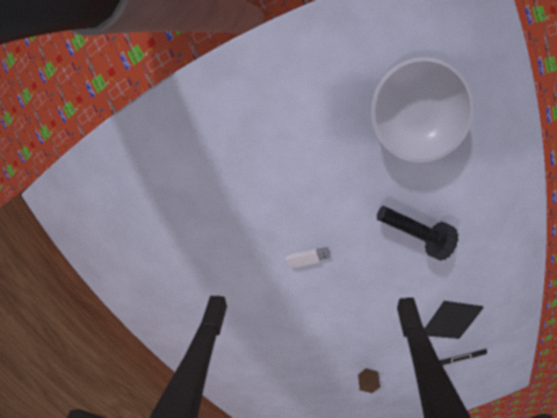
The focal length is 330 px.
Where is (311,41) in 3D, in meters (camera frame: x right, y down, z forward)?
(0.025, -0.138, 0.244)

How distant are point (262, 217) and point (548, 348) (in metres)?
2.288

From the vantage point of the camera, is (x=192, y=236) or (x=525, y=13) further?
(x=525, y=13)

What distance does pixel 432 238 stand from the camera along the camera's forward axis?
0.295 m

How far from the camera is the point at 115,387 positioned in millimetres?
450

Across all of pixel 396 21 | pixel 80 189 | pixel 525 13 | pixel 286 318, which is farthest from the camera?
pixel 525 13

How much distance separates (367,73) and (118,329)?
0.557 m

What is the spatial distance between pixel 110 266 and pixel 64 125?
0.996 meters

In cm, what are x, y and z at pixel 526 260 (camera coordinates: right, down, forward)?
(31.2, 6.7, 32.6)

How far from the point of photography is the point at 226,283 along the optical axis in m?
0.383

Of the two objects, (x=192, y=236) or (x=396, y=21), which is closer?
(x=396, y=21)

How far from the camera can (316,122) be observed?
10.95 inches

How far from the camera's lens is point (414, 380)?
0.463 metres

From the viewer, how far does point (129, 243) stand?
36.9 cm

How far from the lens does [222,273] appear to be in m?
0.375

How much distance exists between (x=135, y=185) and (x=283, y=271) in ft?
0.620

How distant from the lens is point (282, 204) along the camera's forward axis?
1.057 ft
